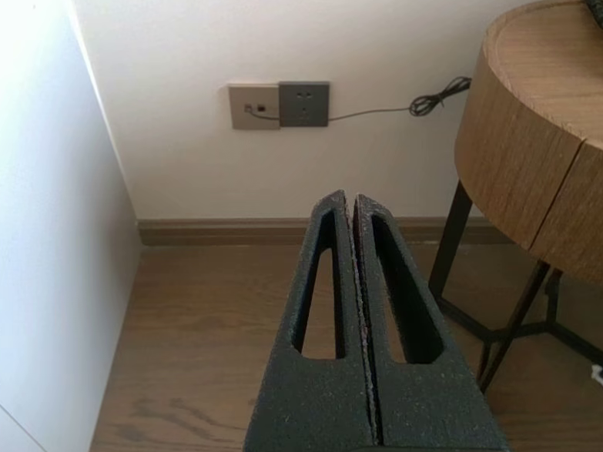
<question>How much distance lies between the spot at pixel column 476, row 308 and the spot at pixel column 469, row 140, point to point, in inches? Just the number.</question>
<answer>21.4</answer>
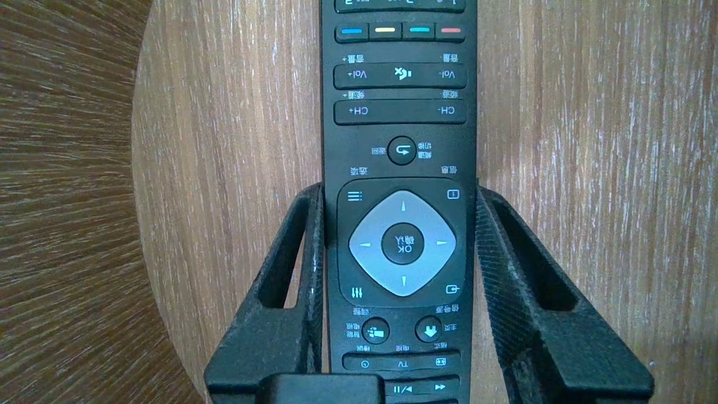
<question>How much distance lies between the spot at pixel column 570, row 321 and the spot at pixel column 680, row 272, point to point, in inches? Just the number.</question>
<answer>4.0</answer>
